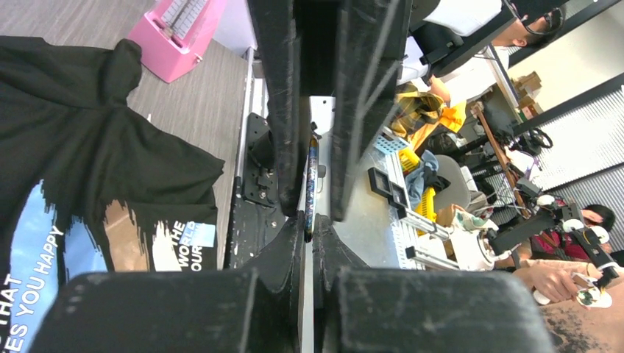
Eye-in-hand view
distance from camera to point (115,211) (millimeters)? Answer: approx. 374 millimeters
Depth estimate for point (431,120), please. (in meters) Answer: approx. 0.888 meters
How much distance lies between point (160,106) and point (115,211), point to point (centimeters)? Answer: approx. 20.6 centimeters
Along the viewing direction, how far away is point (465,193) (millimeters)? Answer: approx. 1518 millimeters
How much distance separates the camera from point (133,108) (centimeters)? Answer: approx. 47.4 centimeters
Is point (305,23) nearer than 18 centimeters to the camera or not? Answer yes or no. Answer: yes
